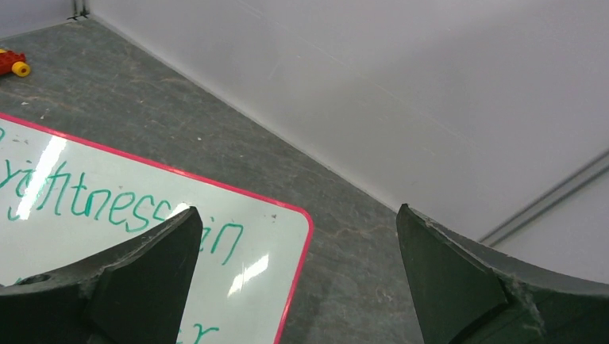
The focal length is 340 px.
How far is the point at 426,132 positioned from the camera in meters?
0.72

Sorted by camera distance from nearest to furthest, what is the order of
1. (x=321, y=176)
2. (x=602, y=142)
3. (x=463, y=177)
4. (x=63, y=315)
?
(x=63, y=315) < (x=602, y=142) < (x=463, y=177) < (x=321, y=176)

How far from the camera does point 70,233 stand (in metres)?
0.38

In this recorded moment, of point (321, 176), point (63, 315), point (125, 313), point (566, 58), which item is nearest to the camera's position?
point (63, 315)

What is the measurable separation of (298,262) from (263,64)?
1.706 feet

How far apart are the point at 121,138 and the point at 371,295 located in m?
0.58

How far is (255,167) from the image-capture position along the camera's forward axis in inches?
29.78

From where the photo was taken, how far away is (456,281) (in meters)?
0.09

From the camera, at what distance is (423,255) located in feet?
0.38

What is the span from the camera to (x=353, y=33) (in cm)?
67.3

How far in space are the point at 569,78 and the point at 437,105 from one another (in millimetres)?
209

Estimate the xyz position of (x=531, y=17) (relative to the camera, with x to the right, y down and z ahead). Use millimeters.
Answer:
(361, -245, 545)

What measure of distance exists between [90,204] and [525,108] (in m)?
0.70

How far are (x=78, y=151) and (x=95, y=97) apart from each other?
40.3 centimetres

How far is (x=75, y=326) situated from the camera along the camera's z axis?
0.07 metres

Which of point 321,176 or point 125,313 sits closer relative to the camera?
point 125,313

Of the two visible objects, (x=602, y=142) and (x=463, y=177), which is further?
(x=463, y=177)

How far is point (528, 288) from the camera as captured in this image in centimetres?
6.4

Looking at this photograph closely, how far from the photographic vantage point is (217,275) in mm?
411

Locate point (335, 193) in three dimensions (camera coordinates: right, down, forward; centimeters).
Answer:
(7.2, 4.9, 79.7)

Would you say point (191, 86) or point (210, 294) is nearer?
point (210, 294)

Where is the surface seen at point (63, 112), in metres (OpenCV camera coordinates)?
(-0.470, -0.115, 0.662)

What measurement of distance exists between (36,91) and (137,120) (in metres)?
0.19
